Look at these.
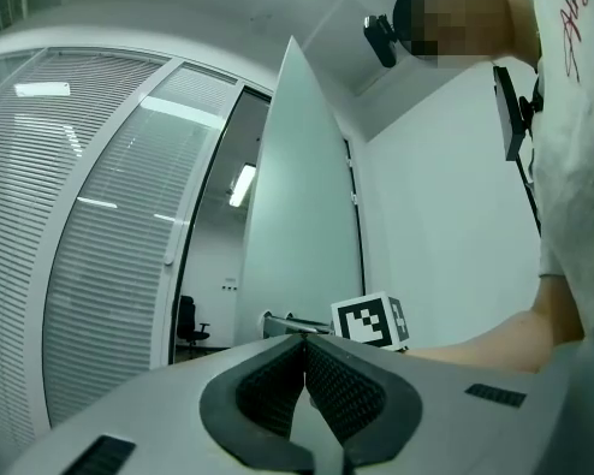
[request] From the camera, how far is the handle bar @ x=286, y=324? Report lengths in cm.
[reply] 23.9
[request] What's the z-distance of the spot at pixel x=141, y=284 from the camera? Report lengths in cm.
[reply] 44.5
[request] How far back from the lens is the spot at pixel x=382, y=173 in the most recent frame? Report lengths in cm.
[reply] 129.8
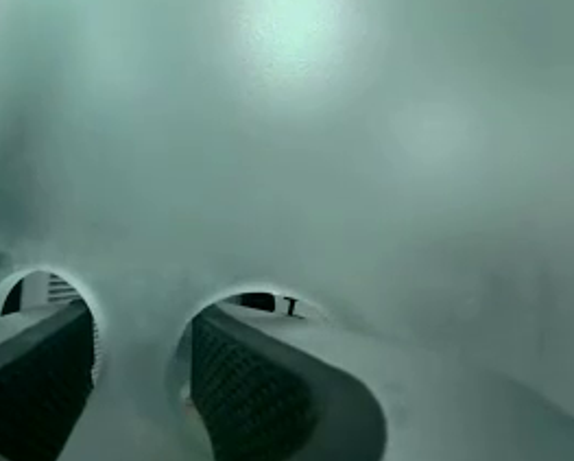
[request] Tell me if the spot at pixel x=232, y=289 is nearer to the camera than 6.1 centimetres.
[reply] no
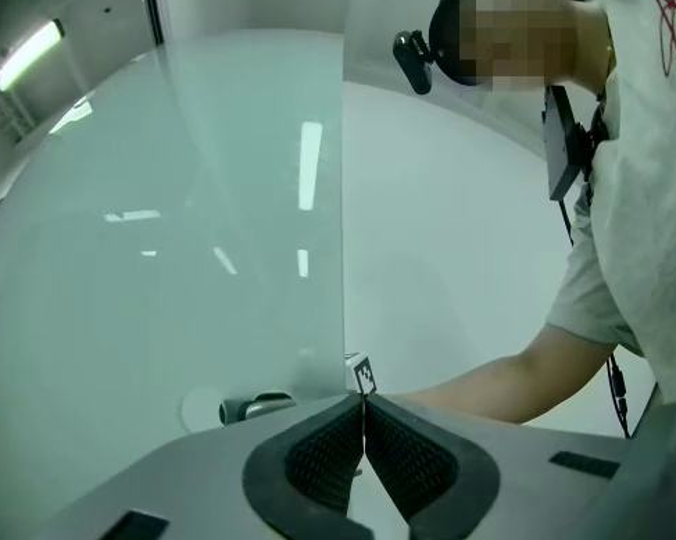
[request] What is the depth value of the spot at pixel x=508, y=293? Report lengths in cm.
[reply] 55.5
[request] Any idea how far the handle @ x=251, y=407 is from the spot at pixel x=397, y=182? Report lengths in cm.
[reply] 71.2
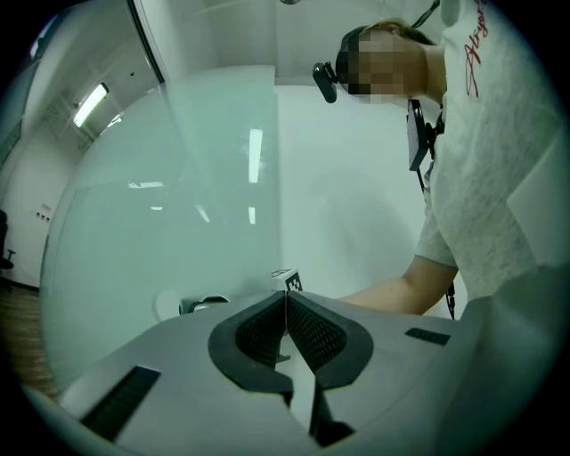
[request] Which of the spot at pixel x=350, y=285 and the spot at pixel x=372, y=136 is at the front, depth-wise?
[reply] spot at pixel x=350, y=285
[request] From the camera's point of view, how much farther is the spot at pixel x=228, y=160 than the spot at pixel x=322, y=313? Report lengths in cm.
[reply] 45.1
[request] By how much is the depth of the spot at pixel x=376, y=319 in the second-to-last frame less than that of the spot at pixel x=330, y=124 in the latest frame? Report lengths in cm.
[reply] 9.2
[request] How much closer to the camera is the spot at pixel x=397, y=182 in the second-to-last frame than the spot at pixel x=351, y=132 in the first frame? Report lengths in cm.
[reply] 75.3
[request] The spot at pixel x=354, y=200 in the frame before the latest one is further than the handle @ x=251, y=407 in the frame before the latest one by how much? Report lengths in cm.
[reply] 47.2
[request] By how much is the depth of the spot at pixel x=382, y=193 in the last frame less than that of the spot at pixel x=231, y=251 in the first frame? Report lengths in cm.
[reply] 19.4
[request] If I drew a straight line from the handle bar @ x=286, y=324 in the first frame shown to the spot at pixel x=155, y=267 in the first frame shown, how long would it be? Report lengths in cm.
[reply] 49.2
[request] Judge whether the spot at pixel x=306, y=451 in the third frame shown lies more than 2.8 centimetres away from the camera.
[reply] yes
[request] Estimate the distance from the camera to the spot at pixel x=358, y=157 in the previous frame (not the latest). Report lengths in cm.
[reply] 69.6
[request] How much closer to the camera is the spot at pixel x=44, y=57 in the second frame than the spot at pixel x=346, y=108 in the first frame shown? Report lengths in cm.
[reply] 149.8
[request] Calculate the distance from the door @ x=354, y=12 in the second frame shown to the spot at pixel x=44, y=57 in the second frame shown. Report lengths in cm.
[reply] 12.6
